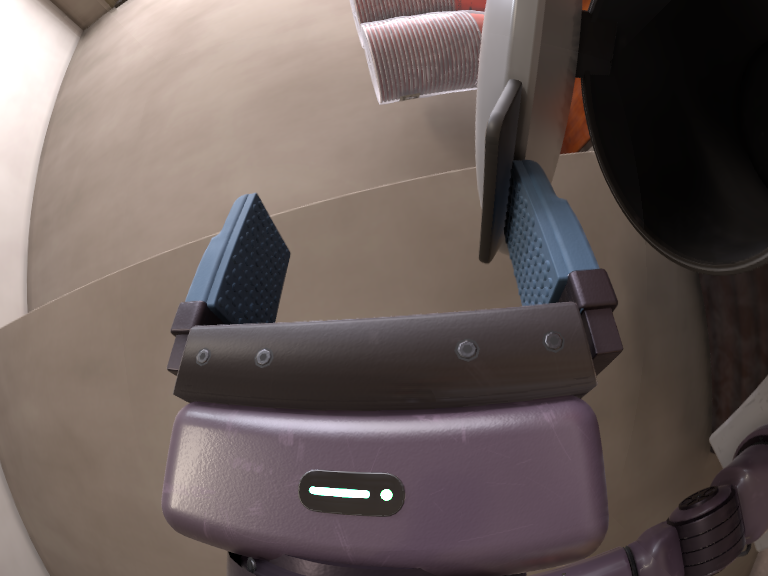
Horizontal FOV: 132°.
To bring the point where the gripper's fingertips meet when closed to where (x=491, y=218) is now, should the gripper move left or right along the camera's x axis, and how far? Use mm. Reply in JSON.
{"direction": "right", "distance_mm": 37}

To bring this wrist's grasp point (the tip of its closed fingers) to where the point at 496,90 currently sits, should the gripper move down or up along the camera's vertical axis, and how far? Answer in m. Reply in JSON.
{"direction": "up", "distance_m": 0.038}

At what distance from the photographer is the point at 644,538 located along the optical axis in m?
0.189

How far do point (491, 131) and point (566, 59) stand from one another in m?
0.136

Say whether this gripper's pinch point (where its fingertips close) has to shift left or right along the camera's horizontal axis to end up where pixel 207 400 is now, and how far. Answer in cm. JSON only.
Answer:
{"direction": "left", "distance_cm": 4.2}

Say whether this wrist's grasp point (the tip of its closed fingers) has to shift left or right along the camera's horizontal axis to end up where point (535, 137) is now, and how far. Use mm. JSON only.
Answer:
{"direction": "right", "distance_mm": 60}

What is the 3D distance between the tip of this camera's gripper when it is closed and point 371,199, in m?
0.393

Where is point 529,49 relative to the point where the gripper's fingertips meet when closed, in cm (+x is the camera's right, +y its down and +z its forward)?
(4.5, -4.5, -4.7)

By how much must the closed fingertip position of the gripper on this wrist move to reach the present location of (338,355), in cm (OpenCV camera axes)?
(-1.0, 4.4, -6.1)

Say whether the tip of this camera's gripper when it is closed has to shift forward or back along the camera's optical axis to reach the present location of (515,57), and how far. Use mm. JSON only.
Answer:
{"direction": "back", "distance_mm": 43}

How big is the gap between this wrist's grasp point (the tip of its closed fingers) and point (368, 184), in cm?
73.7

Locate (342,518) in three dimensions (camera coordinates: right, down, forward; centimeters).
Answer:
(-0.7, 3.9, 4.8)

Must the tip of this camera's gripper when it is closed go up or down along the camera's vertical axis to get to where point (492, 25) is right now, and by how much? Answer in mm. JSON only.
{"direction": "up", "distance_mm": 63}

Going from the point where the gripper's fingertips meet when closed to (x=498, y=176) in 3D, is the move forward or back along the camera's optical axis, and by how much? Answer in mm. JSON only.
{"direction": "back", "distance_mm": 30}

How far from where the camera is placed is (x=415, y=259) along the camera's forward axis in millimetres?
492

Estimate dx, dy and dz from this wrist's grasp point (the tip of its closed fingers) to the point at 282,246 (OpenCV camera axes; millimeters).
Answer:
(-45, 12, 13)

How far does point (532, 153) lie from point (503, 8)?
0.060m

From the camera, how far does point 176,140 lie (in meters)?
0.897

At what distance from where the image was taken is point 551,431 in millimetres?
50
